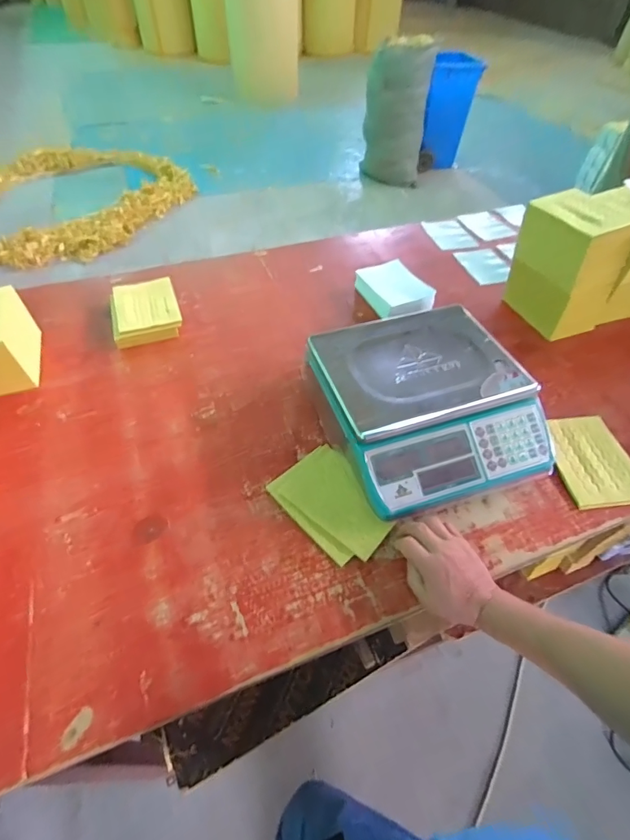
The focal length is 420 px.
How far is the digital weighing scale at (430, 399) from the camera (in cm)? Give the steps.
Endpoints: (328, 440), (536, 380)
Real size ~ 34.2 cm
Size in the image = sqrt((536 - 328)**2 + (440 - 380)**2) = 216 px
Distance from the camera = focal length * real size / size in the image = 420 * 34.2 / 216 = 66.5 cm
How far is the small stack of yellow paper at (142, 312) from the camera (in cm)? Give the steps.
Endpoints: (111, 322), (179, 308)
Real size ~ 14.3 cm
Size in the image = sqrt((179 - 111)**2 + (322 - 308)**2) = 69 px
Distance from the camera = focal length * real size / size in the image = 420 * 14.3 / 69 = 87.0 cm
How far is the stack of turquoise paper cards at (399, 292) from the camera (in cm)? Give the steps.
Endpoints: (355, 289), (435, 290)
Real size ~ 17.4 cm
Size in the image = sqrt((435 - 355)**2 + (290 - 289)**2) = 80 px
Distance from the camera = focal length * real size / size in the image = 420 * 17.4 / 80 = 91.3 cm
